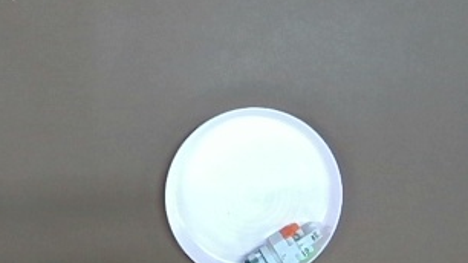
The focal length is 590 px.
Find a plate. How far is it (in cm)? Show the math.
Position in the image: (256, 170)
Opposite edges: (165, 195), (341, 195)
Apparent size = 341 − 165 = 176 px
Physical size ≈ 18.4 cm
Distance = focal length × physical size / apparent size = 590 × 18.4 / 176 = 61.7 cm
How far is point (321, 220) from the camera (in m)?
0.625
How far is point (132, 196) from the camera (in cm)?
63.2
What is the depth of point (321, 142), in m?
0.613
